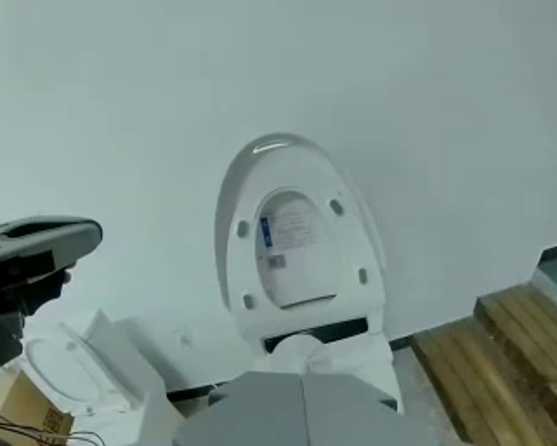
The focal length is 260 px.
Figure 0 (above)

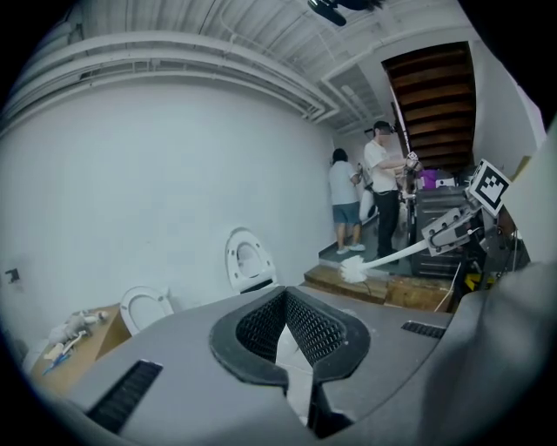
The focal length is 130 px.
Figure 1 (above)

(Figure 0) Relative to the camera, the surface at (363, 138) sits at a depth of 71.1 cm.
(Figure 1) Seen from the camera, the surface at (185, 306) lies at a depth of 88.3 cm.
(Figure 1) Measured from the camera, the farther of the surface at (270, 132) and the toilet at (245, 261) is the surface at (270, 132).
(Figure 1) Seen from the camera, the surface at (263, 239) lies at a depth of 137.2 cm.
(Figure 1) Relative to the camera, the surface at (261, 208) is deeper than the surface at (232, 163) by 20.0 cm.
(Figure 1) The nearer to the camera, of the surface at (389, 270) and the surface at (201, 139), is the surface at (201, 139).
